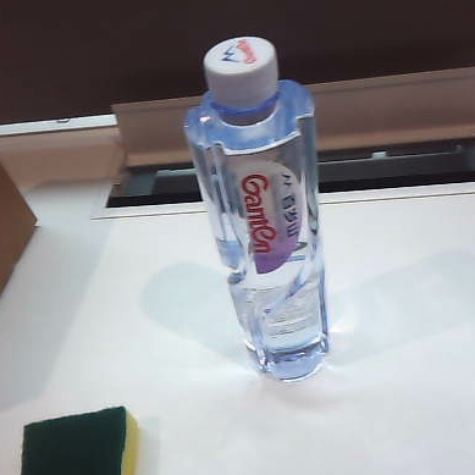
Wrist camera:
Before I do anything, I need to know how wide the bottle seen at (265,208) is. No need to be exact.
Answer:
6 cm
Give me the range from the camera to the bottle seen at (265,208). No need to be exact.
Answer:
27 cm
